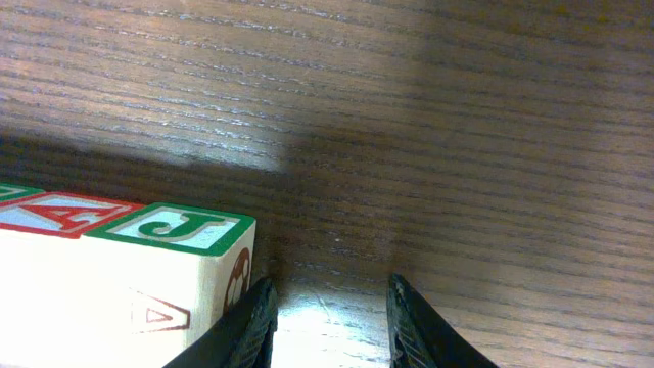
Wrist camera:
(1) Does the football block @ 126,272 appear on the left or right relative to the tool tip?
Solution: left
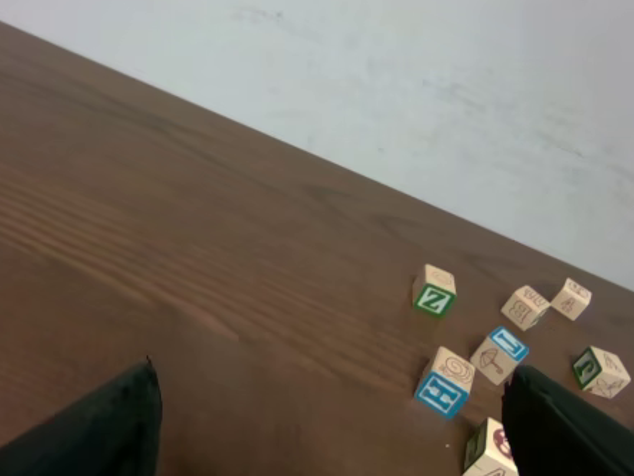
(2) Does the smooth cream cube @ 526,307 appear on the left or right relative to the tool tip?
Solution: right
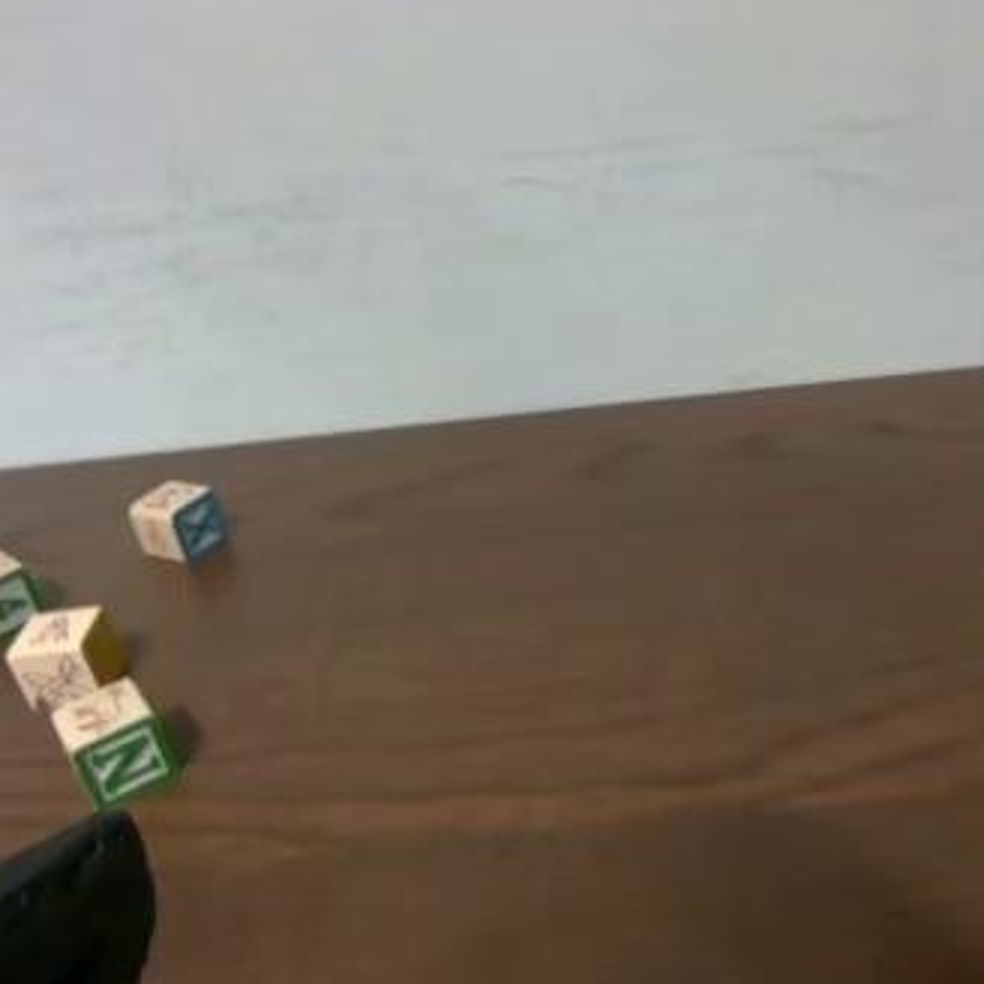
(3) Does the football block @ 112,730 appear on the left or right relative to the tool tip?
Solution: left
